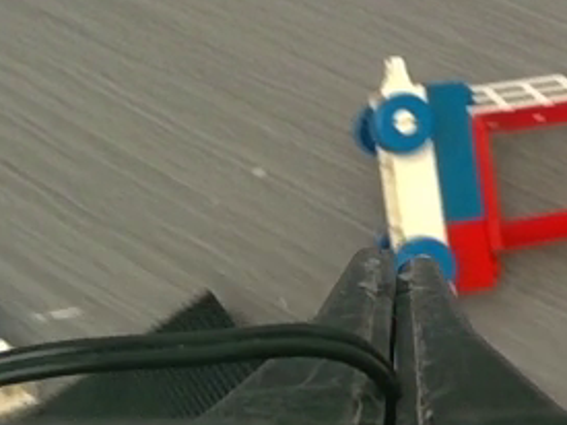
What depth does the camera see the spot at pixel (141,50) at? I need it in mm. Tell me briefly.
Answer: The camera is 534 mm from the spot at pixel (141,50).
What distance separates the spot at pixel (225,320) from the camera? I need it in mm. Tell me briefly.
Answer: Depth: 418 mm.
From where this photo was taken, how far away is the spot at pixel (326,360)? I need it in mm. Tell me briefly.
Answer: About 96 mm.
